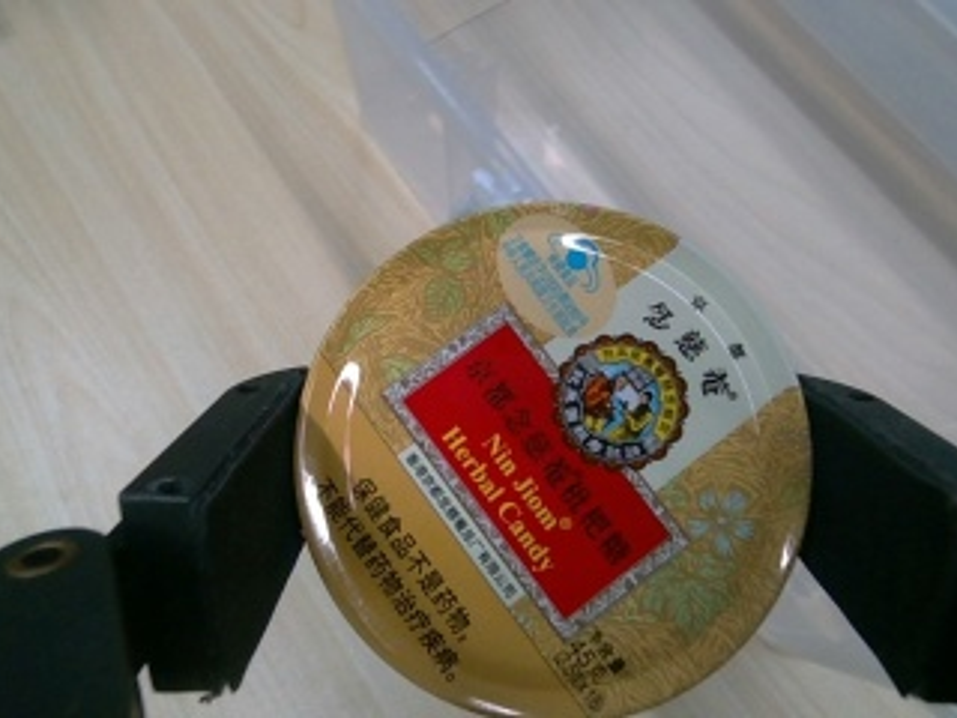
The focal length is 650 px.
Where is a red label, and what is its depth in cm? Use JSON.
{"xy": [578, 525], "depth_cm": 7.3}
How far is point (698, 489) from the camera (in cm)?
7.3
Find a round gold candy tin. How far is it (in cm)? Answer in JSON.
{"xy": [554, 429], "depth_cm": 7.4}
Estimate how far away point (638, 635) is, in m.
0.07
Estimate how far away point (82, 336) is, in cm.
25.8
